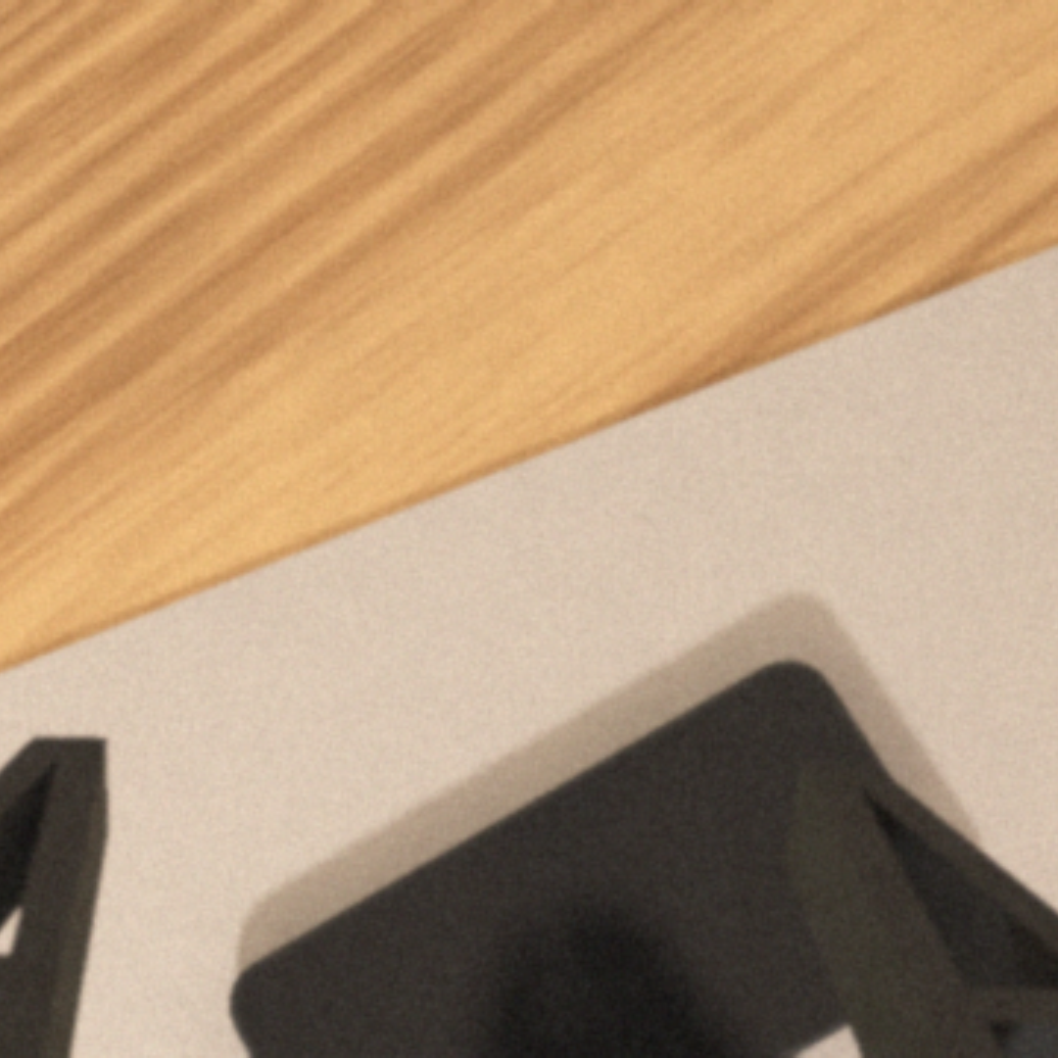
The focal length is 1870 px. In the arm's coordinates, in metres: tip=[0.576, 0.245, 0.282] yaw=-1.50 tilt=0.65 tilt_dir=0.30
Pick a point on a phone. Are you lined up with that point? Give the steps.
Phone: at (592, 912)
Going straight down, the gripper lands at: (557, 905)
Offset right in the picture ≈ 0.007 m
Offset up in the picture ≈ -0.001 m
Picture right, in the arm's axes = (cos(yaw), sin(yaw)) = (cos(-1.50), sin(-1.50)) = (0.071, -0.997)
Picture up, in the arm's axes = (-sin(yaw), cos(yaw)) = (0.997, 0.071)
Move = offset right × picture right + offset up × picture up = 0.007 × (0.071, -0.997) + (-0.001) × (0.997, 0.071) = (-0.001, -0.007) m
Goal = tip + move = (0.576, 0.245) + (-0.001, -0.007) = (0.575, 0.238) m
Distance to move = √((-0.001)² + (-0.007)²) = 0.007 m
Lined up (within 0.02 m)? 0.007 < 0.02, so yes
